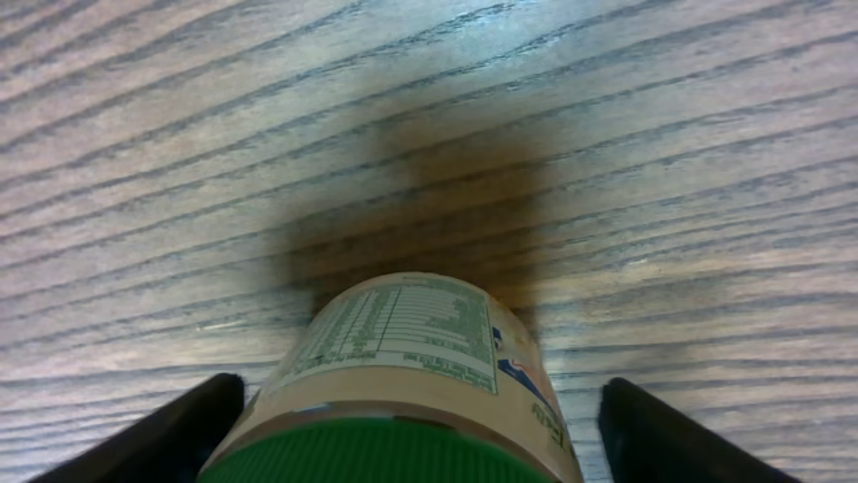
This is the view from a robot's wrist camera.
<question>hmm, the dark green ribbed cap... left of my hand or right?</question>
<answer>Left</answer>
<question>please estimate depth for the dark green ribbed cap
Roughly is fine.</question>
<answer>Around 6cm</answer>
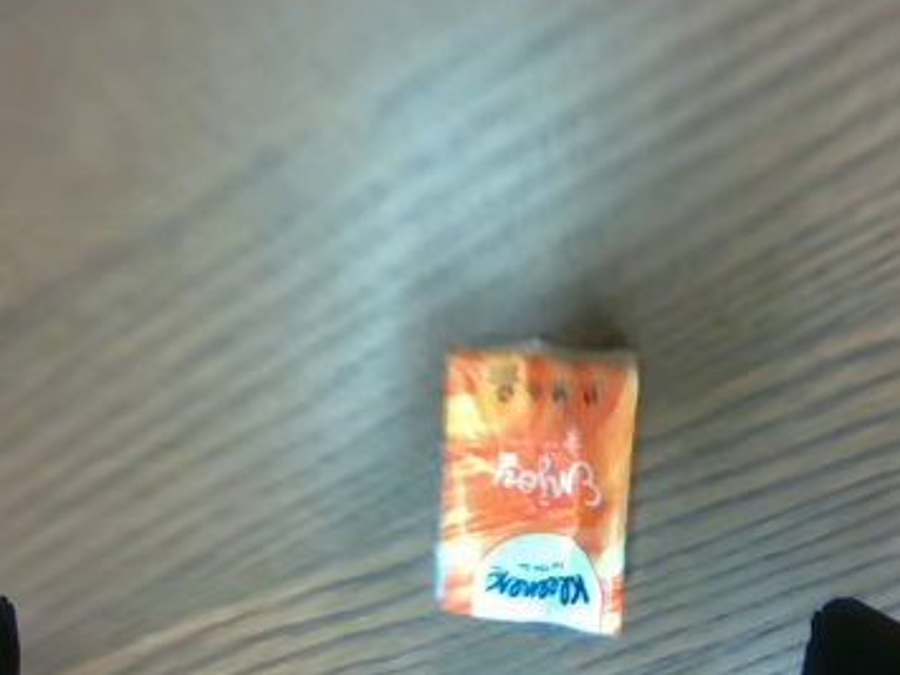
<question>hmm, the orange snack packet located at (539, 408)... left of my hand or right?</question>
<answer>Right</answer>
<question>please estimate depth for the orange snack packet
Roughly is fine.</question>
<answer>Around 21cm</answer>
